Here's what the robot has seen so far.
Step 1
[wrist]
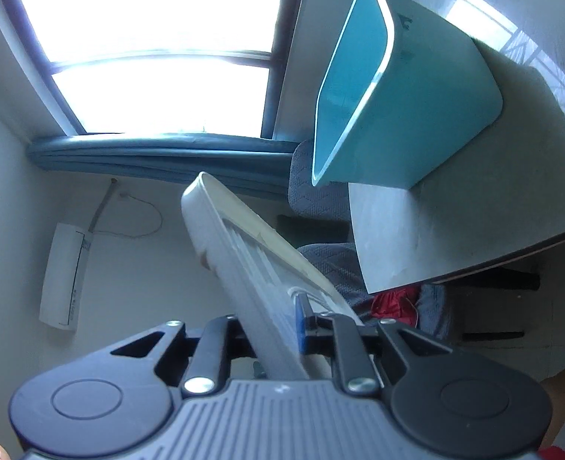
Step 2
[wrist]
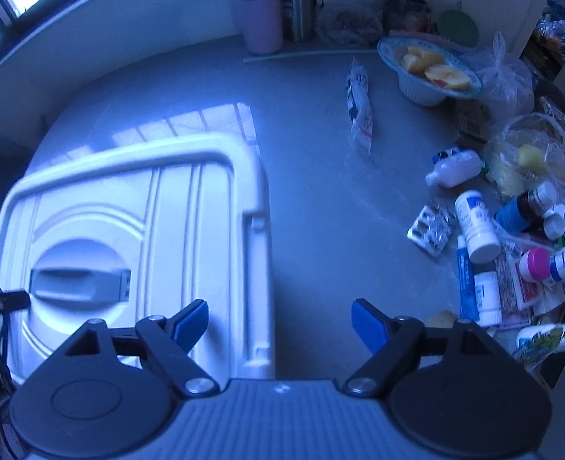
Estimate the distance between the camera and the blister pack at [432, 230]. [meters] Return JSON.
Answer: {"result_m": 0.3}
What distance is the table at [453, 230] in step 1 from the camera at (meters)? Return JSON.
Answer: {"result_m": 0.3}
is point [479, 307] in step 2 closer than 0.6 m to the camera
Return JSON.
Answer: {"result": true}
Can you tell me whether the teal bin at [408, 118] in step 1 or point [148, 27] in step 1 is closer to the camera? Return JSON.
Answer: {"result": "teal bin at [408, 118] in step 1"}
